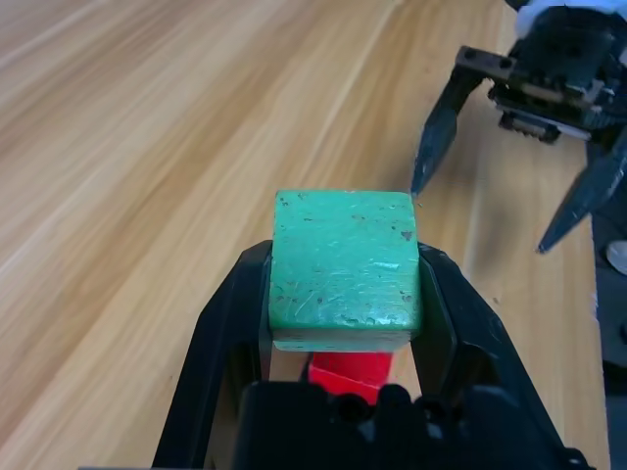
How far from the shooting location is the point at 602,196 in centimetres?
18.7

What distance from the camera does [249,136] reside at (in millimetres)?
354

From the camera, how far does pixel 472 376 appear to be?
7.8 cm

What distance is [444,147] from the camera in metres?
0.235

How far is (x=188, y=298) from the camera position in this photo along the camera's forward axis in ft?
0.842

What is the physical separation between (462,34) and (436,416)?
0.519 m

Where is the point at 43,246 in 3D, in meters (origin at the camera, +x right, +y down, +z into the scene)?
(-0.199, 0.007, 0.280)

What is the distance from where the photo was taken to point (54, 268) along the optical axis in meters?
0.269

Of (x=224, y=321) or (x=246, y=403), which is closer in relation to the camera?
(x=246, y=403)

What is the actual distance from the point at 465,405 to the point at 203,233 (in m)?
0.251

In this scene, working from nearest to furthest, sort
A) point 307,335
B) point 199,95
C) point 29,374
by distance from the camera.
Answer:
point 307,335 < point 29,374 < point 199,95

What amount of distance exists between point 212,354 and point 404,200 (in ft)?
0.225

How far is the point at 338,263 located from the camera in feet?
0.336

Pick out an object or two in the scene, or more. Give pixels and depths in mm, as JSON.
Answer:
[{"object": "green block", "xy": [343, 269], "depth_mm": 102}]

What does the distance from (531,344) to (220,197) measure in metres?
0.242

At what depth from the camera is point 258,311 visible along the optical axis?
84 millimetres

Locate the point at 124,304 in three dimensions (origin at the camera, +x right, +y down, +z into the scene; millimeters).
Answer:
(-125, 44, 253)

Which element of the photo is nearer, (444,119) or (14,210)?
(444,119)
